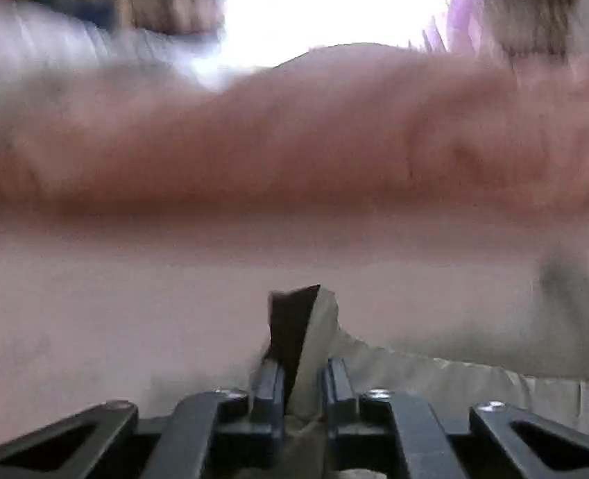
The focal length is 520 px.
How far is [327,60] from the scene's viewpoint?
0.49 meters

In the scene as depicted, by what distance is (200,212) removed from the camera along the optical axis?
46.3 cm

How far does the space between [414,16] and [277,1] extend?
74.1 centimetres

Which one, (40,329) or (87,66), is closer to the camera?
(40,329)

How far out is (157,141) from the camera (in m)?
0.47

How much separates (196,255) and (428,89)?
0.941 feet

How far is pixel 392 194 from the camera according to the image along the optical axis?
49.7 centimetres

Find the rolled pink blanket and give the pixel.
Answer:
(365, 139)

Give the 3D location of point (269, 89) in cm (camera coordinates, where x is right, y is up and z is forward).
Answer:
(-2.4, 14.4, 47.6)

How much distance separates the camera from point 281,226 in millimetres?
436

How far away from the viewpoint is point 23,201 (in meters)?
0.47

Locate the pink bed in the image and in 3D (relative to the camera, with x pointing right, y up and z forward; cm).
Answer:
(18, 319), at (-17.2, -4.9, 28.2)

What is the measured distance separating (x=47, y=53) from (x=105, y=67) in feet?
0.25

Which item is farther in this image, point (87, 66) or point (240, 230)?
point (87, 66)

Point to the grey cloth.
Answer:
(551,412)

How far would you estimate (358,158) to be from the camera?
19.07 inches

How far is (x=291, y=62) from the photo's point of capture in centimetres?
49.0

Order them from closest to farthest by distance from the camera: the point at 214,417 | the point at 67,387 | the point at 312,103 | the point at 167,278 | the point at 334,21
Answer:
the point at 214,417 < the point at 67,387 < the point at 167,278 < the point at 312,103 < the point at 334,21

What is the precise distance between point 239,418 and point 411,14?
2.79m

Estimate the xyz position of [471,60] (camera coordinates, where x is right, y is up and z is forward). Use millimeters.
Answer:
(197, 201, 525)
